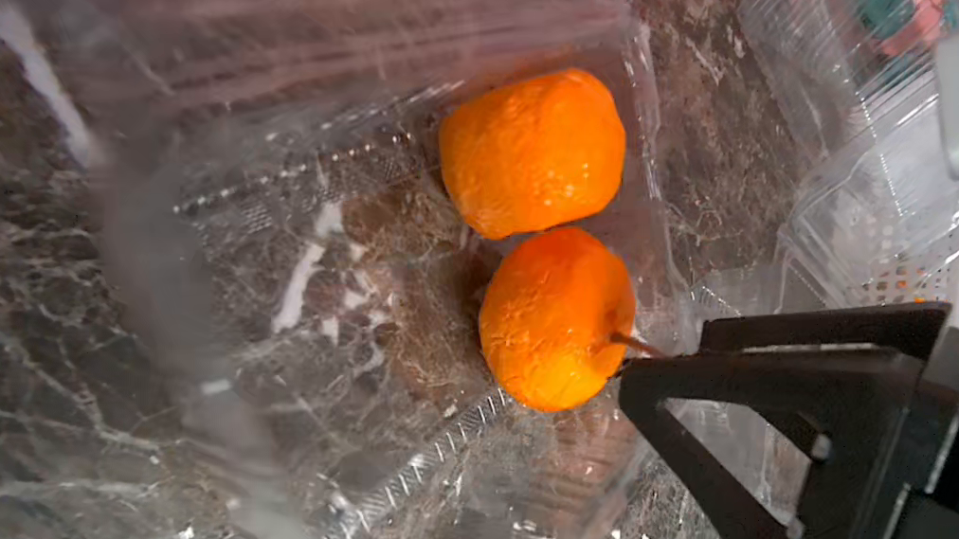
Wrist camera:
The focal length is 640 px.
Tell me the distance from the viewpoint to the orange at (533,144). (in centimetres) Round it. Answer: 18 centimetres
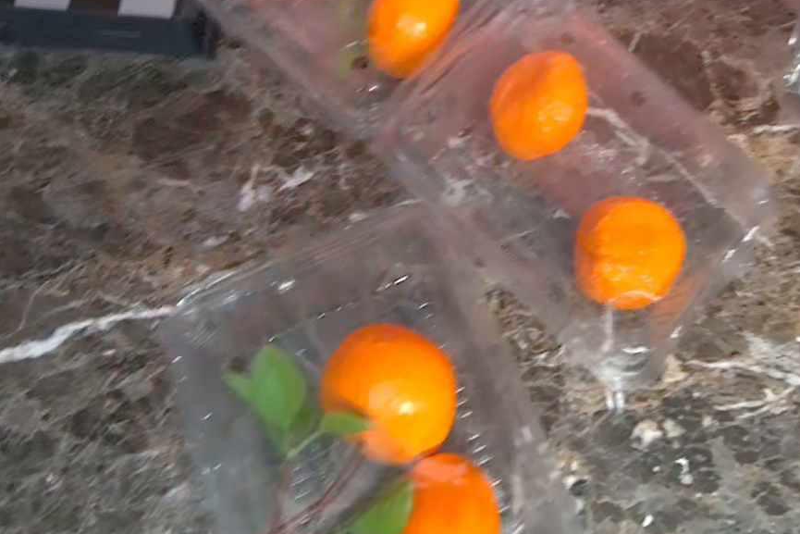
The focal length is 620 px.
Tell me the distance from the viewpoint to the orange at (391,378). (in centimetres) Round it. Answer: 27 centimetres
